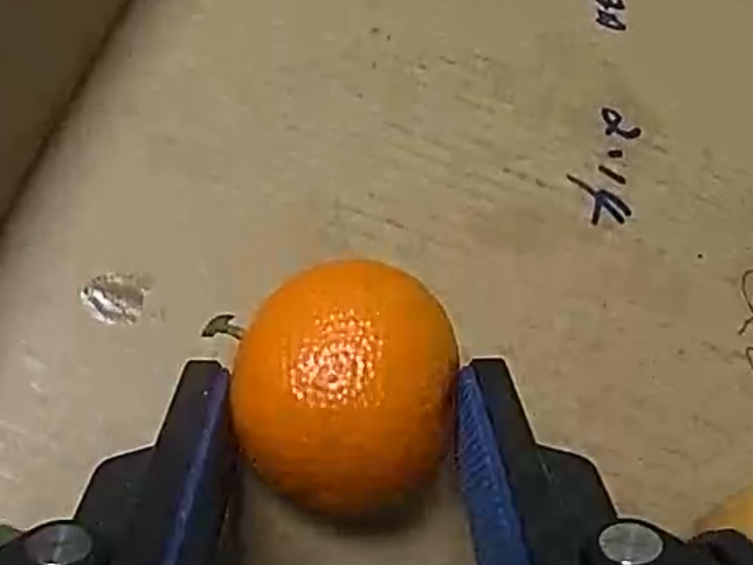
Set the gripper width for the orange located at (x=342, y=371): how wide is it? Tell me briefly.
Looks like 0.030 m.
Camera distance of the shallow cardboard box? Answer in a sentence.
Its depth is about 0.171 m.
